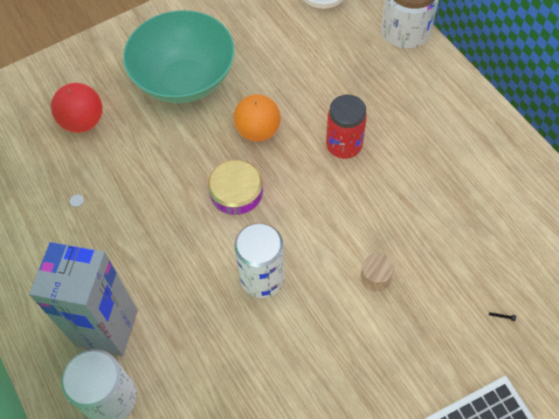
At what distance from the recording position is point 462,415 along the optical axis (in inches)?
37.53

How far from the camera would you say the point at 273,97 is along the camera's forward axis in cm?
122.6

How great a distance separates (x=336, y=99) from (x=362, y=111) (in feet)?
0.145

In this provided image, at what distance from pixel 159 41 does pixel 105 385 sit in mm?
630

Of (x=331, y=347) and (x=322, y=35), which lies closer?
(x=331, y=347)

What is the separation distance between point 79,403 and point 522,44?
40.05 inches

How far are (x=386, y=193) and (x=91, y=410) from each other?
21.44 inches

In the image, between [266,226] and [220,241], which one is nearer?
[266,226]

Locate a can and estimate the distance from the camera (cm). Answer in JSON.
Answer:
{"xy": [99, 386], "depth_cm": 88.6}

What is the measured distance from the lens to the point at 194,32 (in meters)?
1.256

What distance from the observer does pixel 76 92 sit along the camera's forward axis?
1146 mm

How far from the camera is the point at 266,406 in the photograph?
0.979m

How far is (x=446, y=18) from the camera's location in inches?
60.49

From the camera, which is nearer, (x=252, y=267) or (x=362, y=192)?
(x=252, y=267)

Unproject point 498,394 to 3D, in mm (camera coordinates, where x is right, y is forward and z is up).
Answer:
(294, 964, -248)

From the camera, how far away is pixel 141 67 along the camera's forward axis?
123.1 cm

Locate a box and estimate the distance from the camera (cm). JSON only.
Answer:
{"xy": [85, 298], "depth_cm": 84.0}

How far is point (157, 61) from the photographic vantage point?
1.255 metres

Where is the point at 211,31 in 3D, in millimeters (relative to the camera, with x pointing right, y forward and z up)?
(-117, 1242, 308)
